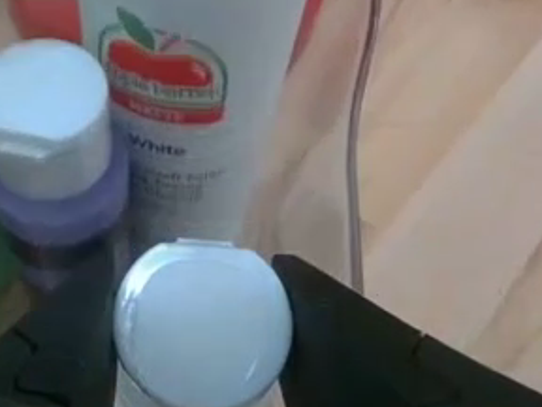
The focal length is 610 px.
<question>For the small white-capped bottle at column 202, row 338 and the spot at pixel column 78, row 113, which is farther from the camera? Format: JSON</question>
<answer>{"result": "spot at pixel column 78, row 113"}</answer>
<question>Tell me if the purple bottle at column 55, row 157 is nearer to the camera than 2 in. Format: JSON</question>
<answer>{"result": false}</answer>
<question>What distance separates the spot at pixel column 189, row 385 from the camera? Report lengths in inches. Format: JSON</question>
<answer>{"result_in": 3.4}</answer>
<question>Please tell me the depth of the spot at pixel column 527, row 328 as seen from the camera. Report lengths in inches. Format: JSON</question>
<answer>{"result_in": 8.7}</answer>
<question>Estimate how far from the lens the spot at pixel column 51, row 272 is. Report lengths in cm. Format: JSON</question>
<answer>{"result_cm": 14.7}</answer>
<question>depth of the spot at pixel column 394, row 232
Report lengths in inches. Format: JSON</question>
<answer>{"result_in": 9.1}</answer>
